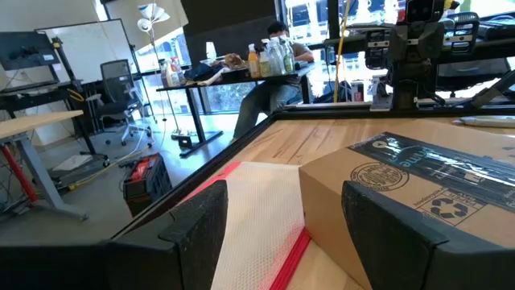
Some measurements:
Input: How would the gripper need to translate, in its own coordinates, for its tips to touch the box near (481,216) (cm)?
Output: 15.0 cm right; 5.5 cm down; 6.2 cm forward
